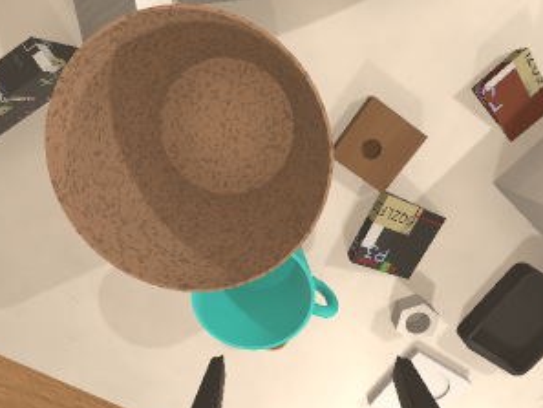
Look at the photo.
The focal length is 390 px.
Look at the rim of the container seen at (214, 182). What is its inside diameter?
Roughly 13.0 cm.
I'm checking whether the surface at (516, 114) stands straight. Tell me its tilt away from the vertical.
Roughly 75 deg.
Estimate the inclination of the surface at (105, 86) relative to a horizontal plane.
Roughly 89 deg.
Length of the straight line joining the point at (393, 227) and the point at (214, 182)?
Roughly 17.1 cm.
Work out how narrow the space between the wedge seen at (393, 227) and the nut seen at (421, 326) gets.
Roughly 1.8 cm.
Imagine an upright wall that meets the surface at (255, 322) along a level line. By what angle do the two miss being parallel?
Roughly 3 deg.
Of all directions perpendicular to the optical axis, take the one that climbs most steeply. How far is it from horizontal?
Roughly 16 deg.
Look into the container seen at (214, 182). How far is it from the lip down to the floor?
Roughly 17.2 cm.
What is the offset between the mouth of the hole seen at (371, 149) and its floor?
Roughly 1.2 cm.
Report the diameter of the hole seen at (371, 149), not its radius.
Roughly 1.8 cm.
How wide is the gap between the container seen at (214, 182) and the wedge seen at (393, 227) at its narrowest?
Roughly 9.0 cm.
